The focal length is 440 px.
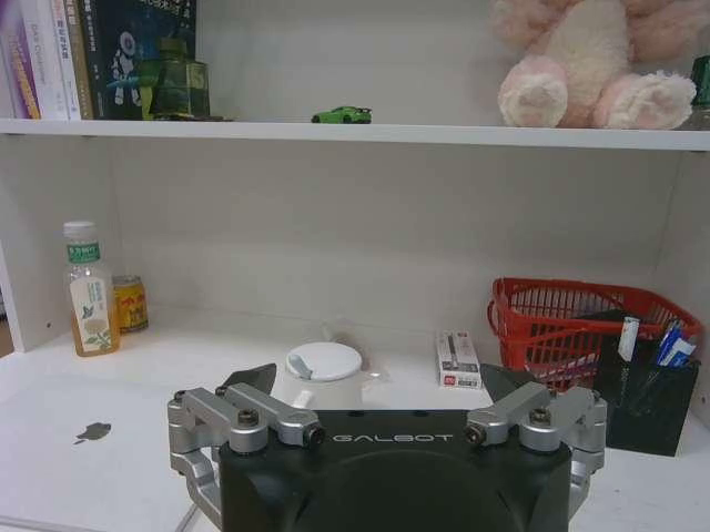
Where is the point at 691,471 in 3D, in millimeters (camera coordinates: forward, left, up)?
(461, -356, -212)

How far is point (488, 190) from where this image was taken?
70.3 centimetres

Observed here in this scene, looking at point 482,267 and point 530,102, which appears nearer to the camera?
point 530,102

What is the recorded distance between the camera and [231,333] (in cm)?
76.7

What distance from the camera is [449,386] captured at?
2.006 feet

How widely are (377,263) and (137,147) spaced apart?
0.492 m

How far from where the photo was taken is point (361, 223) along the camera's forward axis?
2.488ft

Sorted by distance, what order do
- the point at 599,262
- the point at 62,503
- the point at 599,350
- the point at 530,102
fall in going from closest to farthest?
the point at 62,503 < the point at 530,102 < the point at 599,350 < the point at 599,262

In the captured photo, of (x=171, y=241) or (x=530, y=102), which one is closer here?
(x=530, y=102)

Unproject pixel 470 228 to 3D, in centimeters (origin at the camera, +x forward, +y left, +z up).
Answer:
(72.5, -19.0, 7.3)

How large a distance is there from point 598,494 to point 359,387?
0.847 feet

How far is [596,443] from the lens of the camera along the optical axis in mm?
167

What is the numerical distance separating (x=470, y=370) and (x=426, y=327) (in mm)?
181

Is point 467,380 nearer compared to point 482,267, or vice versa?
point 467,380

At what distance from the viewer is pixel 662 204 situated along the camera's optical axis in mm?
660

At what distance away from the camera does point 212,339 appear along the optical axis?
2.431ft

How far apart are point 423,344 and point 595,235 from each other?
12.85 inches

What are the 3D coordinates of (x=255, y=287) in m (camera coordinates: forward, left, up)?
(0.832, 0.193, -0.029)

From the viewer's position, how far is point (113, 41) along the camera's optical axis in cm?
58.7

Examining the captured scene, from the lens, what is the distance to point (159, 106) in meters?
0.646

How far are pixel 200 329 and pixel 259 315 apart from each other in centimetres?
11.4

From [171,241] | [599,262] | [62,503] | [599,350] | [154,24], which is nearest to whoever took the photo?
[62,503]

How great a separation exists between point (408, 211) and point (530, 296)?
0.249 metres
